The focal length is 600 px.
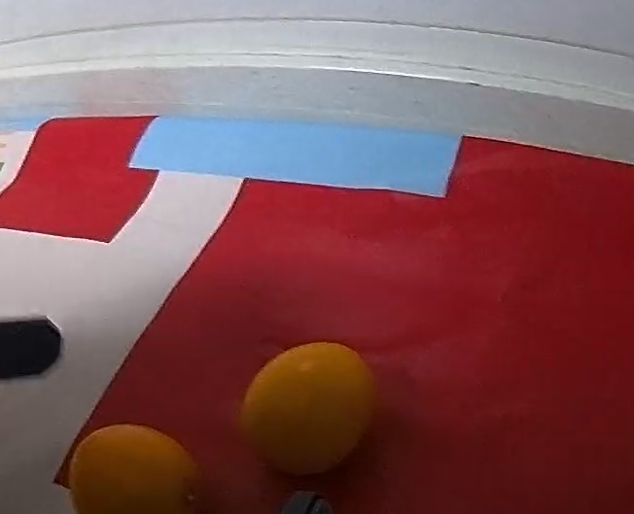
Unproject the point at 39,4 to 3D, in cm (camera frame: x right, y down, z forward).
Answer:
(-18.3, -15.7, 32.4)

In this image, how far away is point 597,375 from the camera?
0.166m

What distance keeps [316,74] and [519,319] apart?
15.2cm

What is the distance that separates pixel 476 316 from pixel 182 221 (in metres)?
0.134

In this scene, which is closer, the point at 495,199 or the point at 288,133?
the point at 495,199

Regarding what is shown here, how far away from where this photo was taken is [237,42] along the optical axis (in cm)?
29.0

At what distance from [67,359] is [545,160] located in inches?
7.95

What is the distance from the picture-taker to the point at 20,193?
29.8cm

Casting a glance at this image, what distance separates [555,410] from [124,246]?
18.4 centimetres

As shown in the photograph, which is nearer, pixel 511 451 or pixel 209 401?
pixel 511 451

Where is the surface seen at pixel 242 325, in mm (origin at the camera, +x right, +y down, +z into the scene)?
(-26, 22, 203)

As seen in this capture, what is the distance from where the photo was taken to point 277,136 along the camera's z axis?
280 mm

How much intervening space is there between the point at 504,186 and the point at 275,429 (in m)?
0.138

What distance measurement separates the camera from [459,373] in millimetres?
174

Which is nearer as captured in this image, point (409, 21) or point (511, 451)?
point (511, 451)

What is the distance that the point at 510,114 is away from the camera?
24.6cm

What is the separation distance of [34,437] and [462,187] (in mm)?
183

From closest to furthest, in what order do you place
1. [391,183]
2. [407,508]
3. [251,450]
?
[407,508], [251,450], [391,183]

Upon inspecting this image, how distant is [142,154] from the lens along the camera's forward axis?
0.956 ft

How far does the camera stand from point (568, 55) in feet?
0.770

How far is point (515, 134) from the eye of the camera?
248 millimetres

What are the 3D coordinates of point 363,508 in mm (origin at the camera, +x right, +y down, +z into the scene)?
(10, 65, 146)

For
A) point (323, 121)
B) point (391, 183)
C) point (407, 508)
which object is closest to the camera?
point (407, 508)
